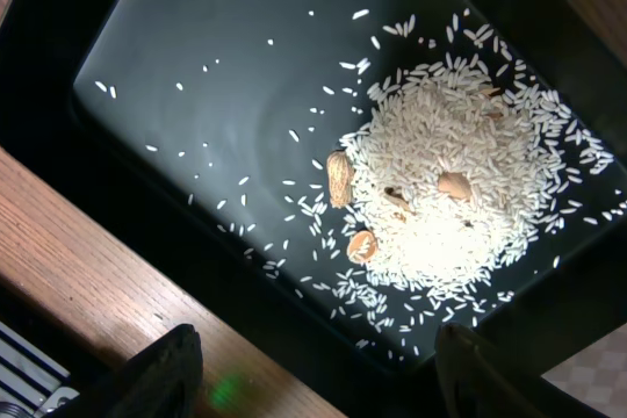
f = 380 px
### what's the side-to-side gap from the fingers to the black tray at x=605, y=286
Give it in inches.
5 inches to the right

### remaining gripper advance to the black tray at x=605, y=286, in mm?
70 millimeters

